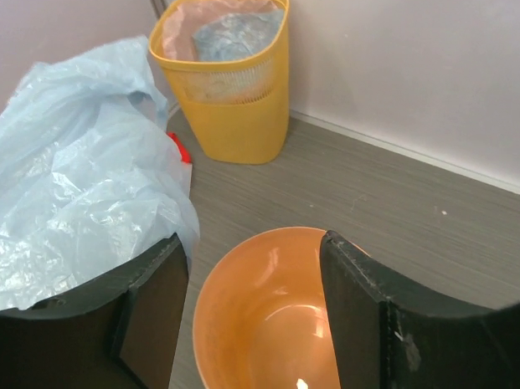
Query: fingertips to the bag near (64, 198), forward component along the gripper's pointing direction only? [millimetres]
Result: 22
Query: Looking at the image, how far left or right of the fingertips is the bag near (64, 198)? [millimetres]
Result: 87 left
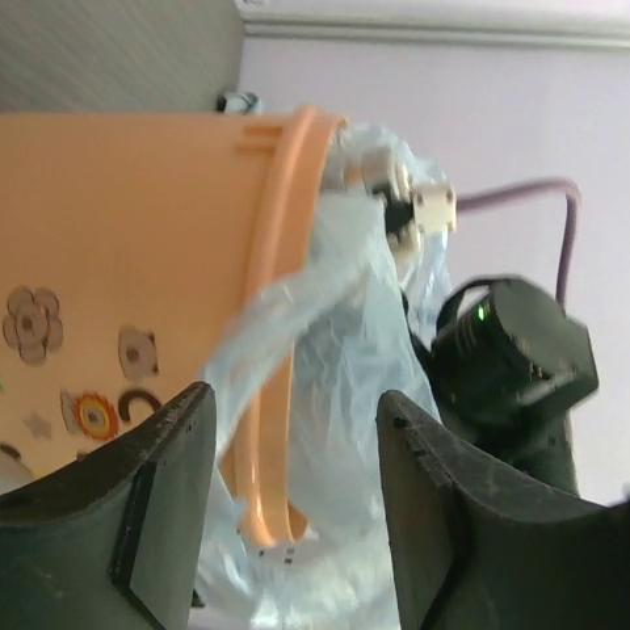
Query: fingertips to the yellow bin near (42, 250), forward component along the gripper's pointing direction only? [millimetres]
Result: 87
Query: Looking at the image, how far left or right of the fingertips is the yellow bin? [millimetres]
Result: 104 left
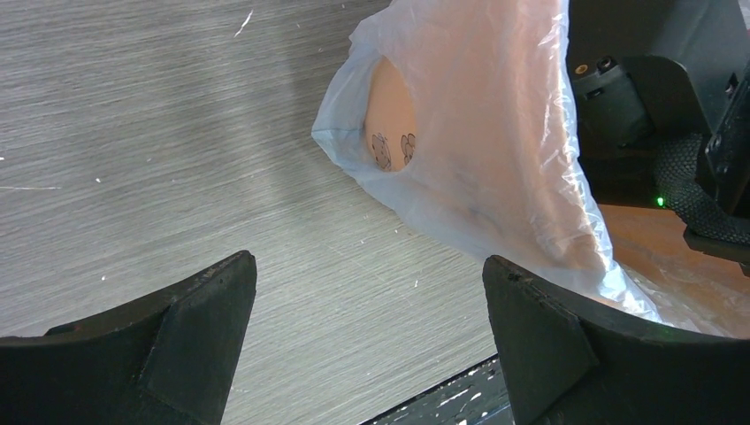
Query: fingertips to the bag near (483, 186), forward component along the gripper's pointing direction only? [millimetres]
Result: 18
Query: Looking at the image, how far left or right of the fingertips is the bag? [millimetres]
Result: 43 right
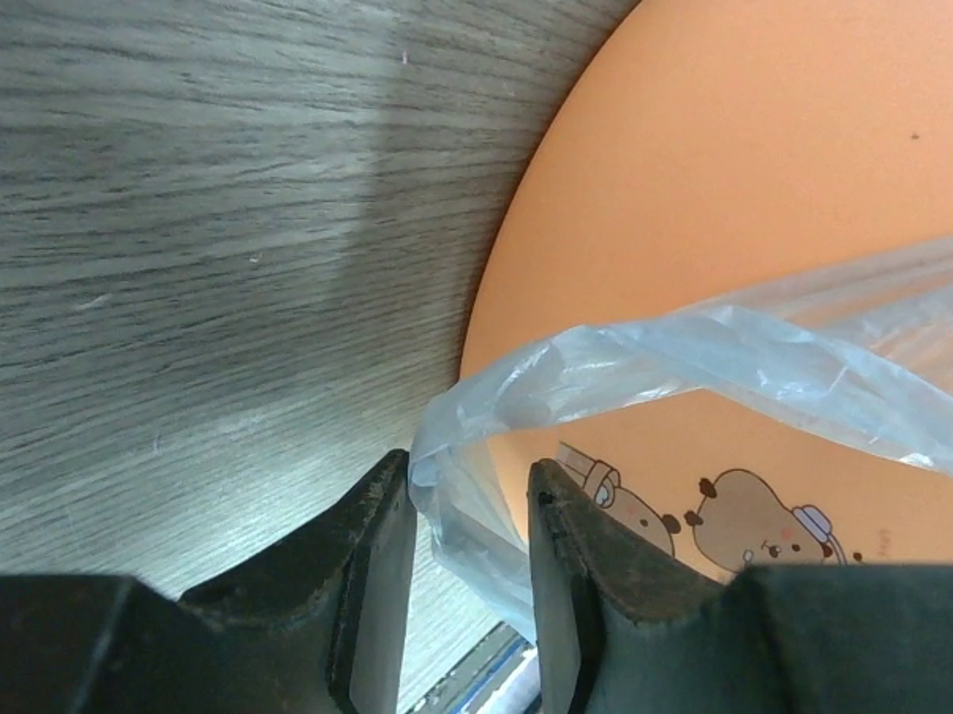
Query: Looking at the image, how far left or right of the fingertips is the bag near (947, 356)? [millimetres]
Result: 82 right
